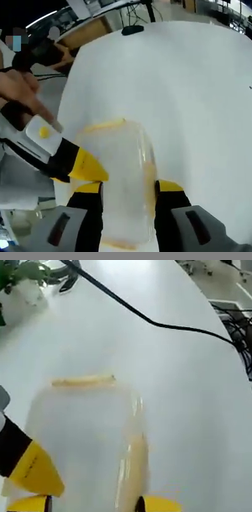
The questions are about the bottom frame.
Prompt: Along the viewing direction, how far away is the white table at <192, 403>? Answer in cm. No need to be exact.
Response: around 21 cm

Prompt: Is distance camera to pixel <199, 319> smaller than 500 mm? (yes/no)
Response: yes

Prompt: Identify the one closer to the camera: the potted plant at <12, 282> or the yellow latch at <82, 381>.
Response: the yellow latch

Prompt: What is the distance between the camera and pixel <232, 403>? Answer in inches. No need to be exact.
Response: around 8 in

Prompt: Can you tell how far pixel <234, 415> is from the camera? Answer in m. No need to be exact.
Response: around 0.19 m

